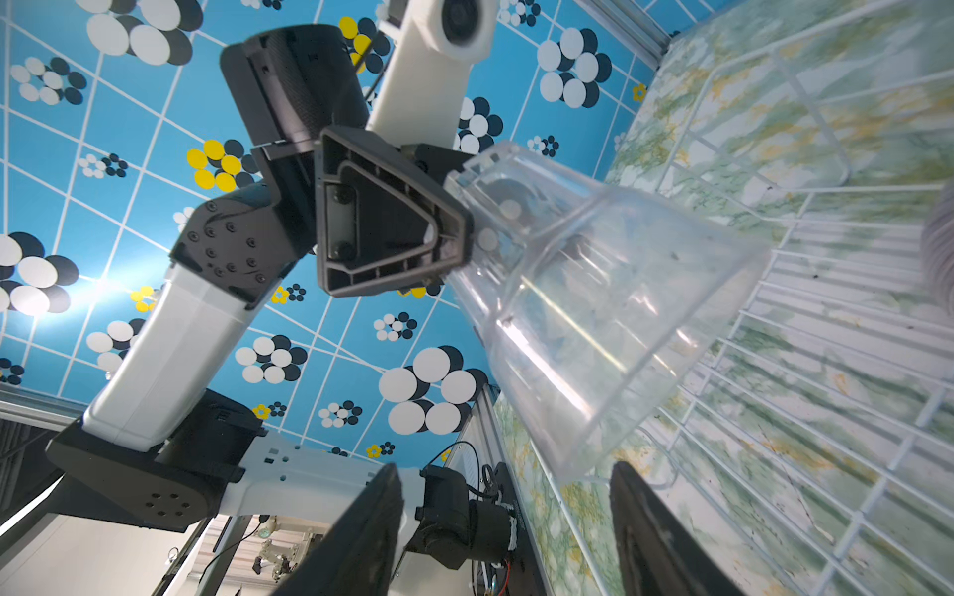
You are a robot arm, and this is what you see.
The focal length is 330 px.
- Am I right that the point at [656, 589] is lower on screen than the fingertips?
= yes
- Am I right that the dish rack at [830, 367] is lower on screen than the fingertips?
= no
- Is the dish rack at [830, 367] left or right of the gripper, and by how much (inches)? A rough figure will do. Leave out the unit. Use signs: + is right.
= 9
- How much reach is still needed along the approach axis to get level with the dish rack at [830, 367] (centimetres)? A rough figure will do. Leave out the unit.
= 12
